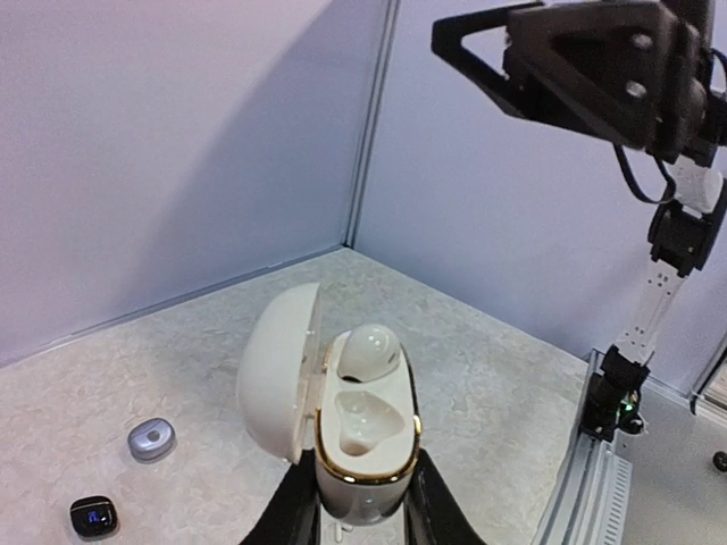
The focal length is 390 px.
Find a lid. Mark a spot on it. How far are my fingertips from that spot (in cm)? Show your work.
Where the fingertips would meet: pixel (361, 467), depth ~ 9.3 cm
Lid: pixel (278, 360), depth ~ 8.2 cm
Forward = object depth - fingertip depth = 8.2 - 9.3 = -1.1 cm
Right of the fingertips ~ -1.8 cm
Down from the fingertips ~ -3.2 cm
Distance = sqrt(forward**2 + right**2 + down**2) = sqrt((-1.1)**2 + (-1.8)**2 + (-3.2)**2) = 3.8 cm
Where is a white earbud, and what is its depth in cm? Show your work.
Location: (372, 349)
Edge pixels: (343, 348), (398, 358)
Span in pixels = sqrt((398 - 343)**2 + (358 - 348)**2) = 56 px
Physical span ~ 1.4 cm
Distance from the camera = focal length * physical span / span in pixels = 390 * 1.4 / 56 = 9.8 cm
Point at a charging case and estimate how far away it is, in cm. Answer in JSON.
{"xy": [367, 422], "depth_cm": 8.0}
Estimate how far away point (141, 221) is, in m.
0.60
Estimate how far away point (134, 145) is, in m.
0.54
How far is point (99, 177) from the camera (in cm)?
50.6
